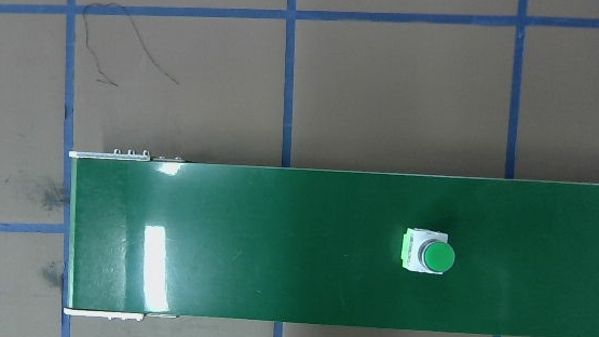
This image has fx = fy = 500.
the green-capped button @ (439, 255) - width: 2.6 centimetres
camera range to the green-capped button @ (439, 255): 42.1 centimetres
